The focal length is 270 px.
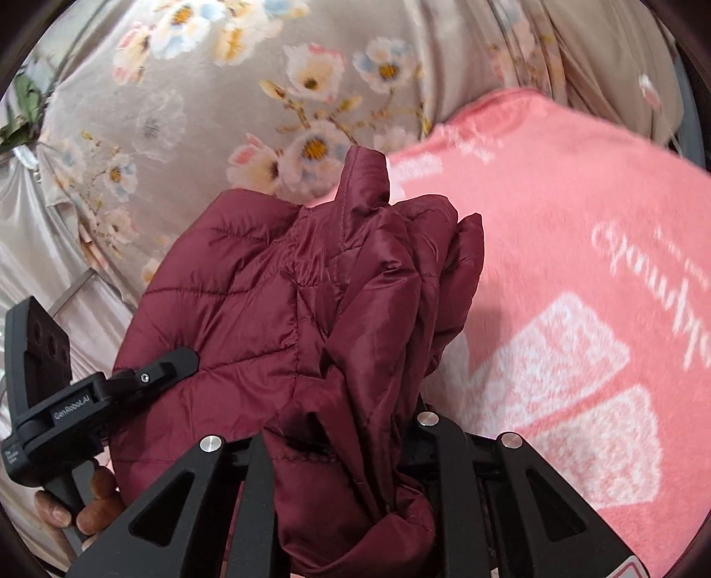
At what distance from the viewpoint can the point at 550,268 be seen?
8.73 inches

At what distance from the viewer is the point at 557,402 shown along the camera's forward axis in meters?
0.15

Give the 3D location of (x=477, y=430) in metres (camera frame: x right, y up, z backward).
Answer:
(0.088, -0.097, -0.172)

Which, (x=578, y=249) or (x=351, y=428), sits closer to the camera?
(x=351, y=428)

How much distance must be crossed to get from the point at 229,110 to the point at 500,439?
79.6cm

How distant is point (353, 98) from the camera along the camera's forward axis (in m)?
0.59

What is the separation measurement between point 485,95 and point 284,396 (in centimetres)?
84.6

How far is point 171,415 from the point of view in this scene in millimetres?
114

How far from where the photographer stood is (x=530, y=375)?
6.88 inches

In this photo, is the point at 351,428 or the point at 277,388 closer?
the point at 351,428

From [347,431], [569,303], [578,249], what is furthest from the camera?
[578,249]

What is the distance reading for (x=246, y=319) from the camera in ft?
0.48

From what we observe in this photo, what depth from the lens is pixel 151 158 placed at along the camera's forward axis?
55.8 cm

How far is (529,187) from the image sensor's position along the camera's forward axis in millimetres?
324

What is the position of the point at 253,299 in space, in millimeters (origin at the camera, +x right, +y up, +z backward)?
(-60, 0, -151)

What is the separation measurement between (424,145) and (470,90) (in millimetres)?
230

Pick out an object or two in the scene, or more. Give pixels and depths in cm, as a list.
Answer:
- pink blanket (578, 267): 20.1 cm
- grey floral sheet (222, 111): 52.9 cm
